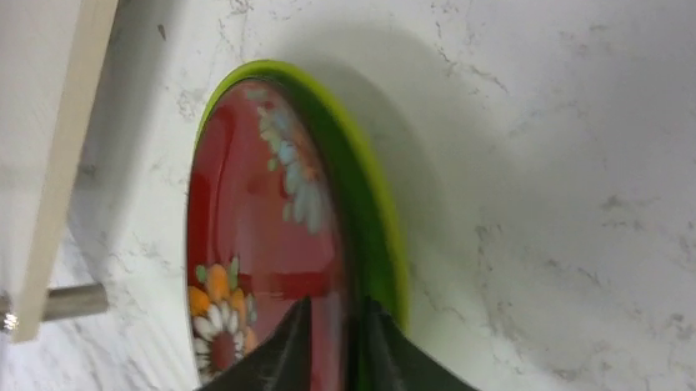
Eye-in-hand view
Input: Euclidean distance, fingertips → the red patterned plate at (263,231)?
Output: The red patterned plate at (263,231) is located 7.0 centimetres from the end effector's fingertips.
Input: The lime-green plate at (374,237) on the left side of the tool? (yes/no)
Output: No
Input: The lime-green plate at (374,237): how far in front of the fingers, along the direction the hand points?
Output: Along where the gripper points, the separation between its tips and the lime-green plate at (374,237) is 2.7 centimetres.
